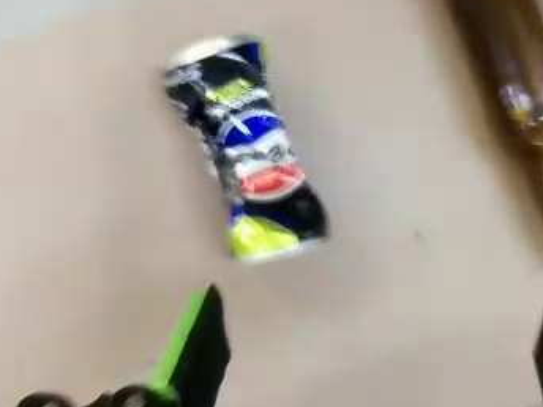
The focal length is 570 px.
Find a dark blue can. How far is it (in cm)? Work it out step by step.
Position in the image: (243, 171)
Edges: (202, 39), (285, 253)
Apparent size = √((285 − 202)² + (253 − 39)²) = 230 px
Physical size ≈ 11.5 cm
Distance = focal length × physical size / apparent size = 570 × 11.5 / 230 = 28.5 cm
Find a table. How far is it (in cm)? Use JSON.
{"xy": [11, 223], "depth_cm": 26.8}
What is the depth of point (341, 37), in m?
0.32
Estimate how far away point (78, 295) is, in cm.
27.4
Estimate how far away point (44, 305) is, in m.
0.27
